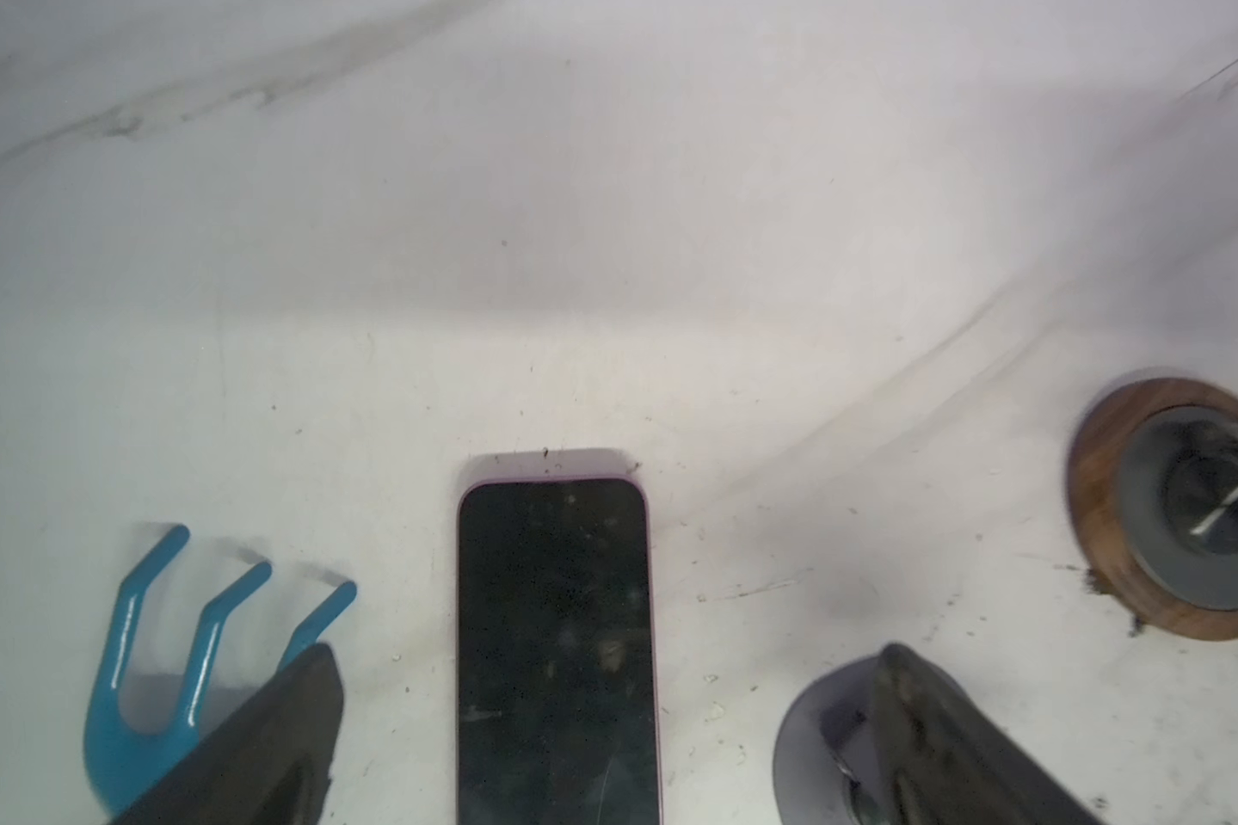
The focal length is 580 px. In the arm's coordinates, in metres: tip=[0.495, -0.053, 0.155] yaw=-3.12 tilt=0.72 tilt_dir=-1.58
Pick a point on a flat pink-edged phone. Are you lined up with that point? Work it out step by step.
Flat pink-edged phone: pixel (556, 698)
Where the gripper would land if lowered vertically: (603, 583)
Gap right in the picture ≈ -0.017 m
Gap up in the picture ≈ -0.037 m
Picture right, in the arm's axes = (cos(yaw), sin(yaw)) = (cos(-3.12), sin(-3.12)) = (-1.000, -0.022)
Picture up, in the arm's axes = (-sin(yaw), cos(yaw)) = (0.022, -1.000)
Move = gap right × picture right + gap up × picture up = -0.017 × (-1.000, -0.022) + (-0.037) × (0.022, -1.000) = (0.016, 0.037) m
Target = tip + move = (0.495, -0.053) + (0.016, 0.037) = (0.511, -0.016) m
Distance to move = √(0.016² + 0.037²) = 0.040 m
Lined up (within 0.02 m)? 0.040 ≥ 0.02, so no
